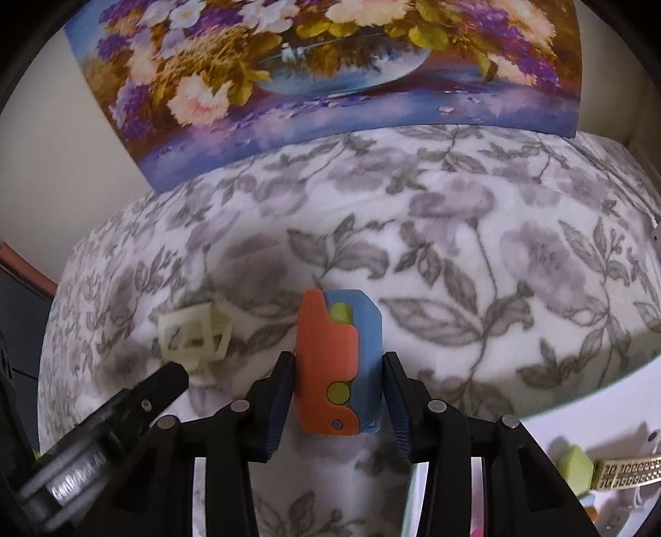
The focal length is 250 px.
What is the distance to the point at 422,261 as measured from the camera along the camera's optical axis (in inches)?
5.94

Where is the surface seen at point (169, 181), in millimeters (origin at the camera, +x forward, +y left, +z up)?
(281, 237, 157)

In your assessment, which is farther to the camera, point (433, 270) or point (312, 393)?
point (433, 270)

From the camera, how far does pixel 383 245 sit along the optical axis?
0.526 ft

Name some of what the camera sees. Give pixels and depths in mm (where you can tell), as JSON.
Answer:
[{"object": "green block", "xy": [572, 466]}, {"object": "blanket", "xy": [496, 248], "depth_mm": 141}, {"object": "gold patterned band", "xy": [628, 471]}]

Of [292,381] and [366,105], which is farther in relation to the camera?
[366,105]

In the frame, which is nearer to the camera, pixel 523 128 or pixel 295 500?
pixel 295 500

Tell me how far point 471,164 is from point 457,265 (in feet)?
0.35

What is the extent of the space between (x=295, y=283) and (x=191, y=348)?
0.10m

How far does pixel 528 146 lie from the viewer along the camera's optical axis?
6.70 inches

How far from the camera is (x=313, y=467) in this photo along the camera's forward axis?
0.12m

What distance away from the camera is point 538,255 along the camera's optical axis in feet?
0.43

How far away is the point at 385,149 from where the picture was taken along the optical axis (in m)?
0.20

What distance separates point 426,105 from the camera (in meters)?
0.19

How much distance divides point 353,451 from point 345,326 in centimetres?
7.1

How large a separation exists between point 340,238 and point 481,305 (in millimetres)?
101

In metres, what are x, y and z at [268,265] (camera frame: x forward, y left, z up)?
(0.167, 0.045, 0.017)

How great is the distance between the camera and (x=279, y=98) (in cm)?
19.9
